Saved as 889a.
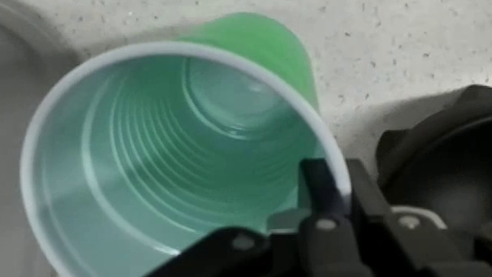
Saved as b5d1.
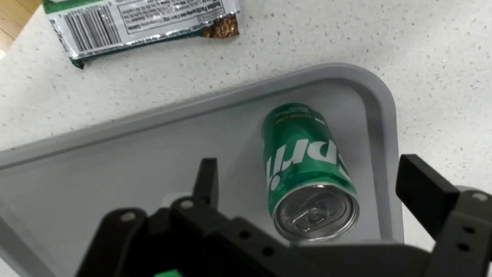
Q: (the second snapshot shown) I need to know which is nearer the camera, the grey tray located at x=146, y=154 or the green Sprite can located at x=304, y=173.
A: That's the green Sprite can.
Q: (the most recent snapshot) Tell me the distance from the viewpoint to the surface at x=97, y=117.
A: That's 28.9 cm.
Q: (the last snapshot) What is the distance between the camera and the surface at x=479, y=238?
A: 8.6 cm.
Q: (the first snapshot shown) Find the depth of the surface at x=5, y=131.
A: Maybe 31.9 cm.
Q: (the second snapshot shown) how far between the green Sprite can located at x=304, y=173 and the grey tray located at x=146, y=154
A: 16.5 cm or so.
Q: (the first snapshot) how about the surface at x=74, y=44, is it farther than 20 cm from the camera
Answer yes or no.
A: yes
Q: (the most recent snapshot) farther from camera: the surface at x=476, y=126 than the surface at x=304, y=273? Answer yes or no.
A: yes
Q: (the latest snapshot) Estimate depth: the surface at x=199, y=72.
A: Around 26.9 cm.
